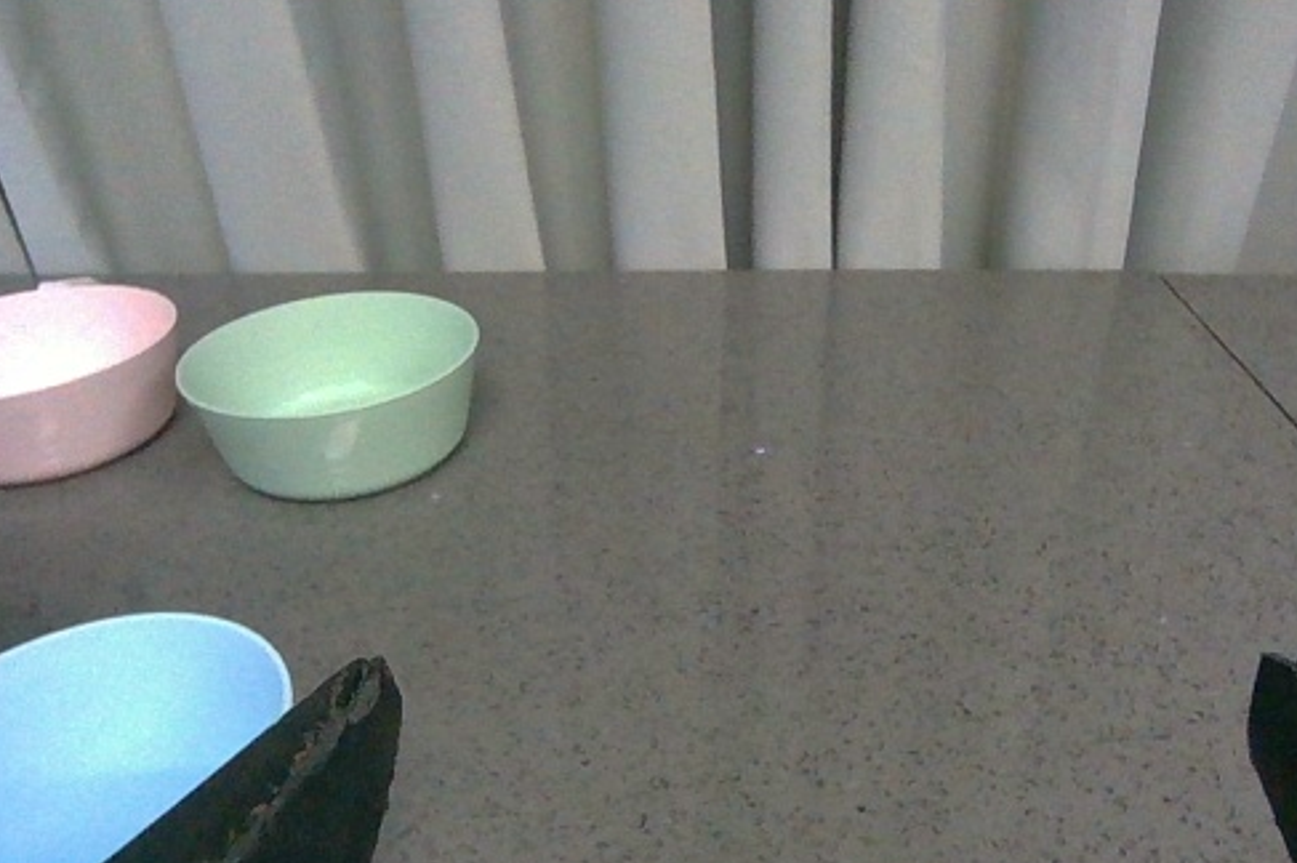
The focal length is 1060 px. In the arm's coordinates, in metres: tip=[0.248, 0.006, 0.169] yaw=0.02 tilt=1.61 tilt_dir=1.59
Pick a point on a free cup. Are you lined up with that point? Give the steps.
Free cup: pixel (43, 776)
Going straight down, the gripper lands: below the image
Error right in the image ≈ -0.156 m
Error up in the image ≈ 0.089 m
Image right, in the arm's axes = (cos(yaw), sin(yaw)) = (cos(0.02), sin(0.02)) = (1.000, 0.020)
Image up, in the arm's axes = (-sin(yaw), cos(yaw)) = (-0.020, 1.000)
Move = error right · image right + error up · image up = -0.156 · (1.000, 0.020) + 0.089 · (-0.020, 1.000) = (-0.158, 0.086) m
New position = tip + move = (0.248, 0.006) + (-0.158, 0.086) = (0.090, 0.092) m
Distance to move = √((-0.158)² + 0.086²) = 0.180 m
Lined up (within 0.02 m)? 0.180 ≥ 0.02, so no
